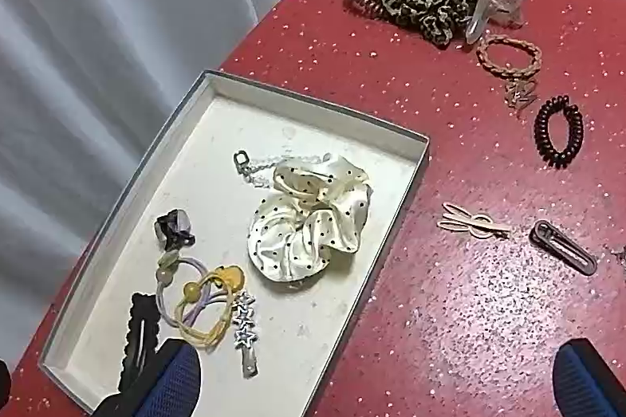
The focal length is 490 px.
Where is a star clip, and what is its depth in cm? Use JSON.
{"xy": [246, 328], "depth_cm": 33.6}
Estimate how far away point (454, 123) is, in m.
0.395
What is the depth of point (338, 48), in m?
0.436
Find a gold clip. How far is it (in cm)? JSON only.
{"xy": [473, 222], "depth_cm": 35.8}
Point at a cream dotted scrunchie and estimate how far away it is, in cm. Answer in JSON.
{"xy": [308, 229], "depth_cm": 32.7}
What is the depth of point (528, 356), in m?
0.319
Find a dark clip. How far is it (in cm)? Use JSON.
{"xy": [563, 246], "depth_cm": 34.6}
